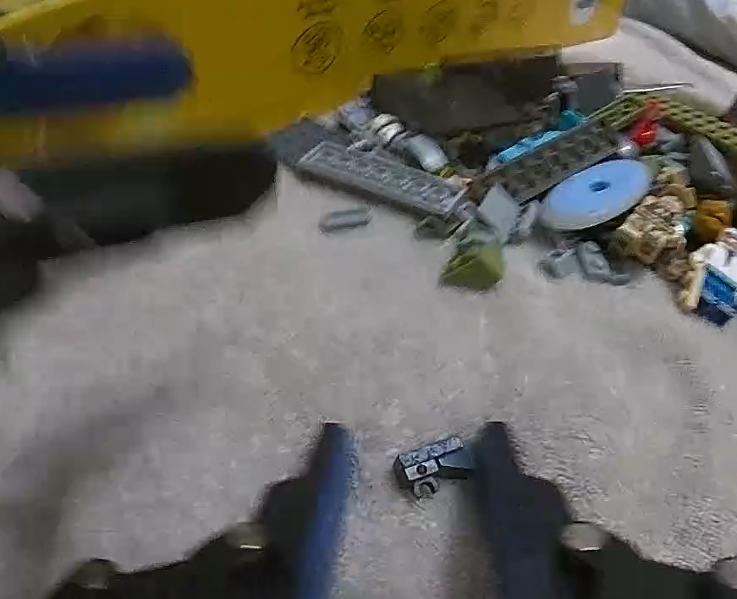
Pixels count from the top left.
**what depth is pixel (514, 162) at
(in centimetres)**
18.0 cm

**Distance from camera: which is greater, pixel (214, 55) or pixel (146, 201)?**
pixel (214, 55)

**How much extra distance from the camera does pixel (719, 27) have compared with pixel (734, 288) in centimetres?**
20.3 cm

